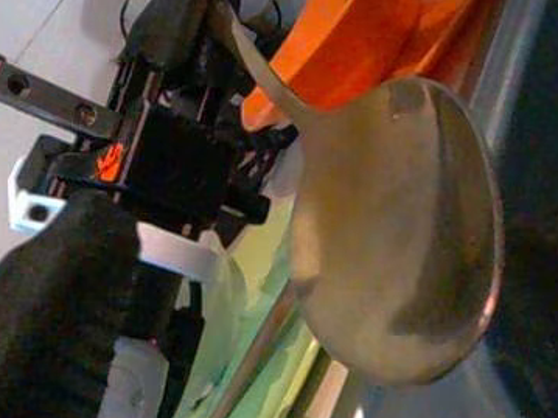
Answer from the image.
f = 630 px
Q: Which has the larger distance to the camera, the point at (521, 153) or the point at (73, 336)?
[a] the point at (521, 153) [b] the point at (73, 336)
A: [a] the point at (521, 153)
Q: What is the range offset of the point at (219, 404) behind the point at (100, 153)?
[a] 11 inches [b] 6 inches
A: [b] 6 inches
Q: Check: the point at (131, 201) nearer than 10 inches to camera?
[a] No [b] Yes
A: [b] Yes
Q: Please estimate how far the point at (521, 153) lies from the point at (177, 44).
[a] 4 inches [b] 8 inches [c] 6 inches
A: [c] 6 inches
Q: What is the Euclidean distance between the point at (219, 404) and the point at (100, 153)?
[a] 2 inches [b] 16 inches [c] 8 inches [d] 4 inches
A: [c] 8 inches
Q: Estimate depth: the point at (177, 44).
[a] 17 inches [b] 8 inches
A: [b] 8 inches
